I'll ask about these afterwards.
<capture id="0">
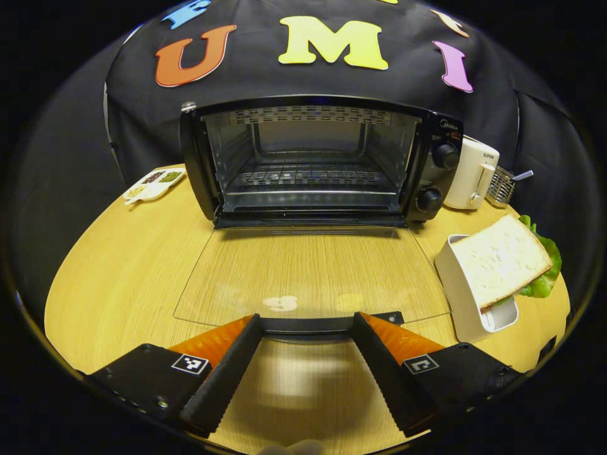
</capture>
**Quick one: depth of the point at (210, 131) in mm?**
185 millimetres.

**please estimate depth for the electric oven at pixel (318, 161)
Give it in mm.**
360 millimetres.

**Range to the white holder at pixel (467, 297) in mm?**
128 millimetres.

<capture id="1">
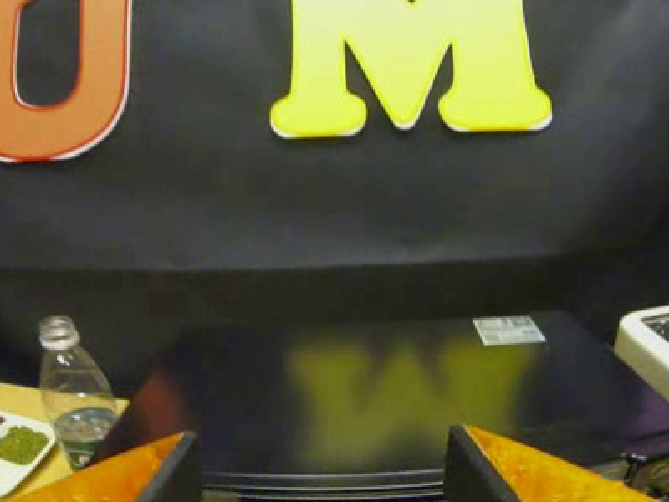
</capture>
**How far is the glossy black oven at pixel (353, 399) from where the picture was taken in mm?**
280 millimetres.

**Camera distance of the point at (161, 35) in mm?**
526 millimetres.

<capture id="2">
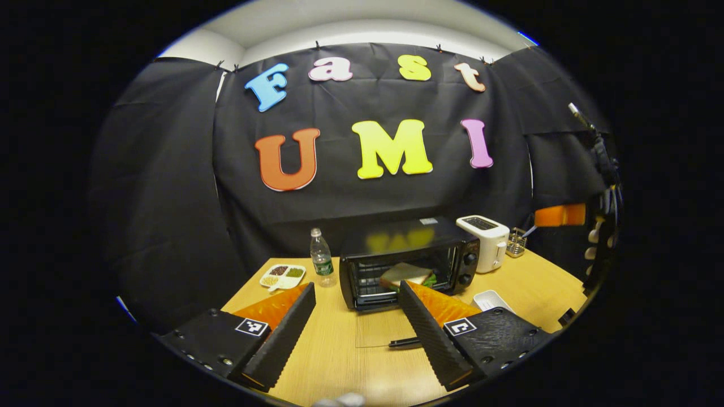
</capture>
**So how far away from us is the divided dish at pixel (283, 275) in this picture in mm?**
514 millimetres.

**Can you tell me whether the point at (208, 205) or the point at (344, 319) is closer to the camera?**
The point at (344, 319).

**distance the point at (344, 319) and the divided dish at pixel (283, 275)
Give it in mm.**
273 millimetres.

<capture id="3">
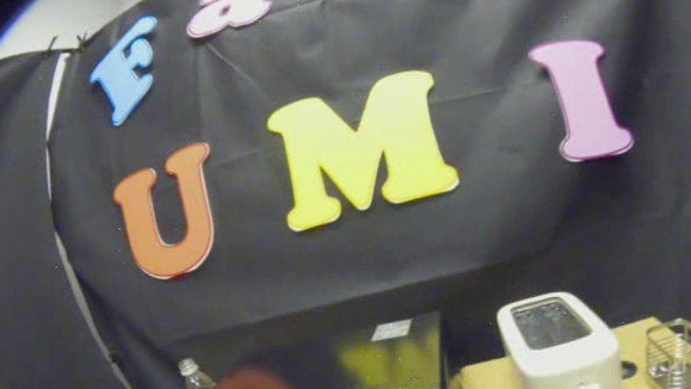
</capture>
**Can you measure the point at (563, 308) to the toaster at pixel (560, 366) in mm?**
154 millimetres.

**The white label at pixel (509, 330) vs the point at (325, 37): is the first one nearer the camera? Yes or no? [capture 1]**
Yes.

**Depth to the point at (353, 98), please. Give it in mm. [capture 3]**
782 millimetres.

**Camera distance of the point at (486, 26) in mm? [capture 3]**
736 millimetres.

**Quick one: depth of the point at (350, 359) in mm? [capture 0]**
133 millimetres.

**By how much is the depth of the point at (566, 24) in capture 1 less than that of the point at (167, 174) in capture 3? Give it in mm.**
332 millimetres.

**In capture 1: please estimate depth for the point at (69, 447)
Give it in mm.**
360 millimetres.

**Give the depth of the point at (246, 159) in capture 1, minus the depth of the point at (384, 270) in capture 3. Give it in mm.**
-196 millimetres.

